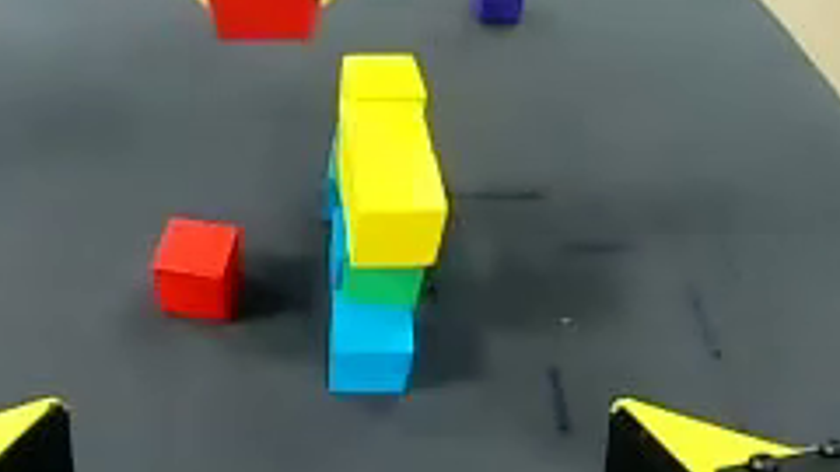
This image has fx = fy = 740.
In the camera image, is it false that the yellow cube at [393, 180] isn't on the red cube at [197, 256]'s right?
Yes
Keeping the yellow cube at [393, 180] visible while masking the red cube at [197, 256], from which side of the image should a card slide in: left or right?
Left
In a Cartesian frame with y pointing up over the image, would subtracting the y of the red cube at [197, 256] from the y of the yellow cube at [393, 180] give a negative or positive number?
Positive
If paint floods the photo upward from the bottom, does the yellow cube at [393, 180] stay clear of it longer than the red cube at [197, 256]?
Yes
